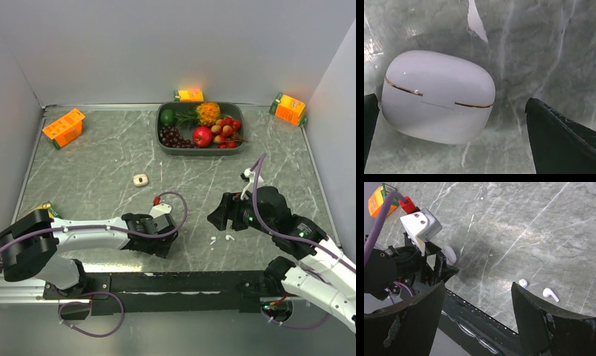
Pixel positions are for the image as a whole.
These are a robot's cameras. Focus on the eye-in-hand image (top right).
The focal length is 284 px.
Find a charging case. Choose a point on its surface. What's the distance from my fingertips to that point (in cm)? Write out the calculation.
Where the fingertips would meet: at (451, 102), depth ≈ 14.9 cm
Charging case: at (438, 96), depth ≈ 12.8 cm
Forward = object depth − fingertip depth = 12.8 − 14.9 = -2.1 cm
Right of the fingertips ≈ -0.5 cm
Down from the fingertips ≈ -0.5 cm
Distance = √(forward² + right² + down²) = √((-2.1)² + (-0.5)² + (-0.5)²) = 2.2 cm
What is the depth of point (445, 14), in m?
0.135
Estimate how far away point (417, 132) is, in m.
0.139
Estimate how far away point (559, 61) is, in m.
0.145
